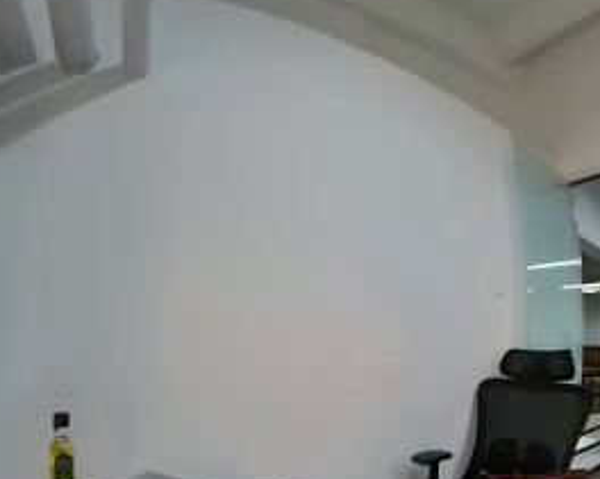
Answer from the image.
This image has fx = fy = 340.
Query: So how far away from us is the spot at pixel (210, 384) in this picture? Tell me briefly.
Result: I'd say 102.1 cm.
Query: Can you tell how far the spot at pixel (96, 41) is from the camera? Tell me briefly.
Result: About 117.4 cm from the camera.
Query: From where the camera stands, is the spot at pixel (278, 225) or the spot at pixel (201, 321) closer? Tell me briefly.
Result: The spot at pixel (201, 321).
Query: Assess if the spot at pixel (244, 7) is at a larger distance from the camera than the spot at pixel (282, 318). Yes or no?
Result: yes
